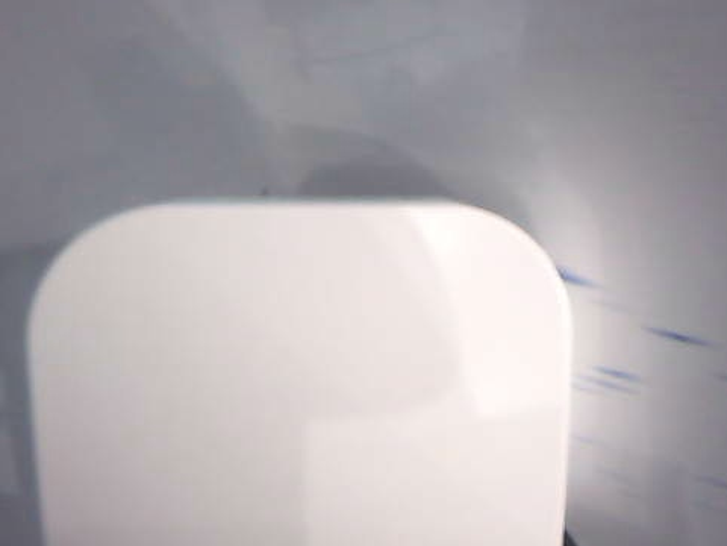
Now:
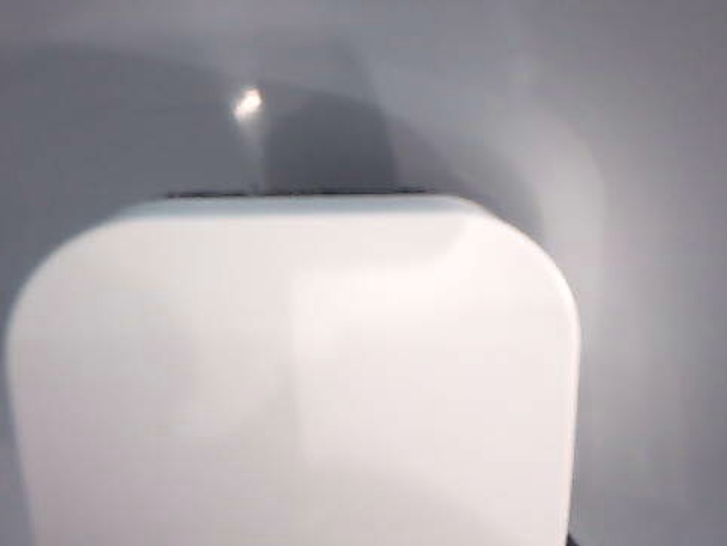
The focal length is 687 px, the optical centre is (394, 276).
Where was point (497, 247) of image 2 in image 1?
moved
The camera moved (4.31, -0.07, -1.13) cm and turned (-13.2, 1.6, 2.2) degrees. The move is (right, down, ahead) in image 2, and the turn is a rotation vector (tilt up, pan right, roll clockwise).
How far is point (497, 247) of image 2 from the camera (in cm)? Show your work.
Same point in image 1: it moved, so can't triangulate
Depth ≈ 7.4 cm
